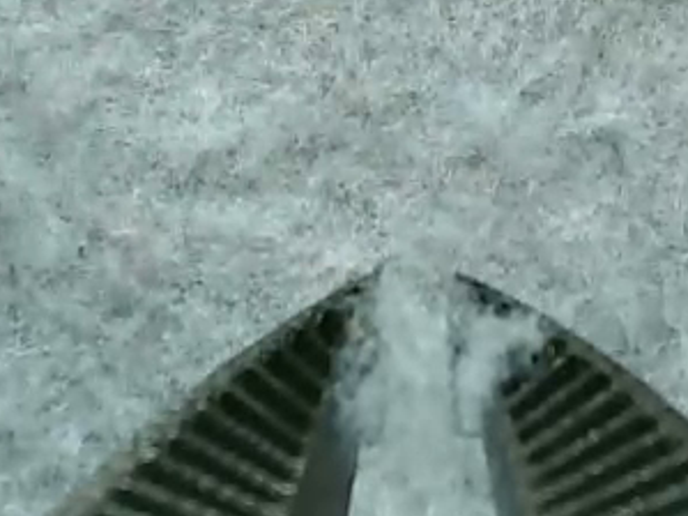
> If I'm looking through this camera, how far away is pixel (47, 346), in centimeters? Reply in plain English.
Depth: 17.1 centimeters.
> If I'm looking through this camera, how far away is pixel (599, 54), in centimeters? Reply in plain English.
Looks like 18.2 centimeters.
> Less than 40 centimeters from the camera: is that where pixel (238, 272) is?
yes
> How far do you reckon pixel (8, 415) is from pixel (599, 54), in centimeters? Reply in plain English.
They're about 11.5 centimeters apart.
